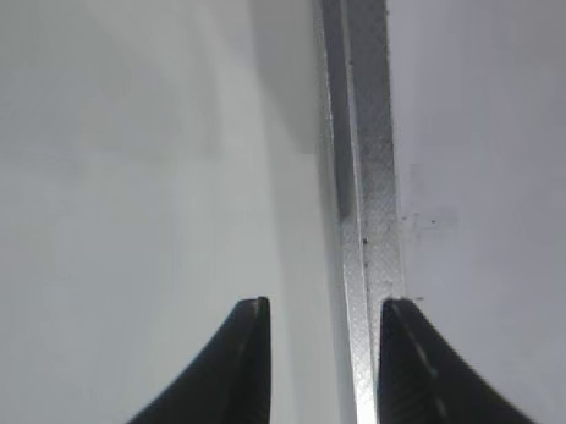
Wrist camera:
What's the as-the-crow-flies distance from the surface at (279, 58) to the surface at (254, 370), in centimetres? about 8.7 centimetres
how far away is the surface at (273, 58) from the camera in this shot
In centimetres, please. about 15.3 centimetres
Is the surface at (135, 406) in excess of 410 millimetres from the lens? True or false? false
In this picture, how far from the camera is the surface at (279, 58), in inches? about 6.0 inches
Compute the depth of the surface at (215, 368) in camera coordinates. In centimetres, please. about 9.0 centimetres
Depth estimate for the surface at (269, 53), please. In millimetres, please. about 153 millimetres
